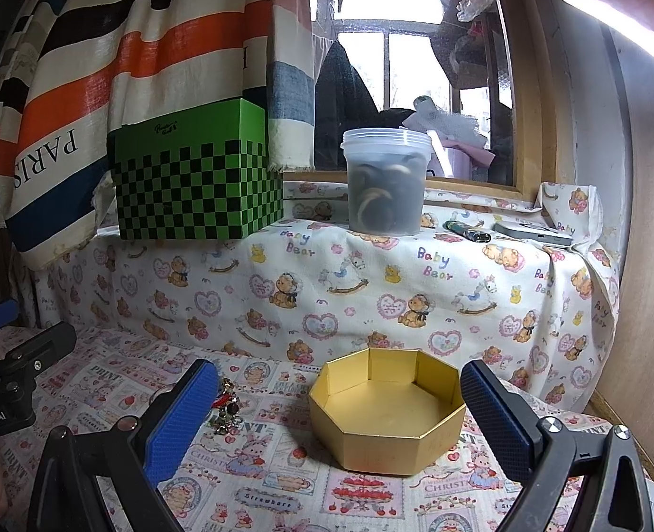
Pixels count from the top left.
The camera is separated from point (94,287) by 0.339 m.
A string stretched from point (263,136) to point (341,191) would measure 0.127 m.
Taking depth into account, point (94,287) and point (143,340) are 0.127 m apart.
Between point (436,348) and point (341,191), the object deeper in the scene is point (341,191).
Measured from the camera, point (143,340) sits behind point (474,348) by 0.057 m.
